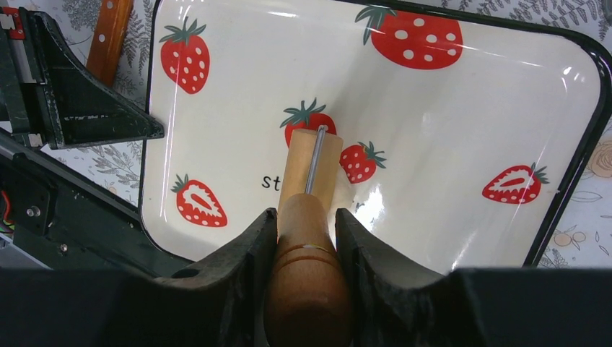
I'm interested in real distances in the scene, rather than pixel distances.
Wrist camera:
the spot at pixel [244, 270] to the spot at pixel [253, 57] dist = 23cm
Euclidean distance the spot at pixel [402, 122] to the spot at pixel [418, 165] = 4cm
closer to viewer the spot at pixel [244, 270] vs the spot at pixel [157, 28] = the spot at pixel [244, 270]
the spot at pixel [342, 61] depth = 25cm
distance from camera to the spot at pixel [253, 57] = 27cm
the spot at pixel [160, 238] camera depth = 32cm
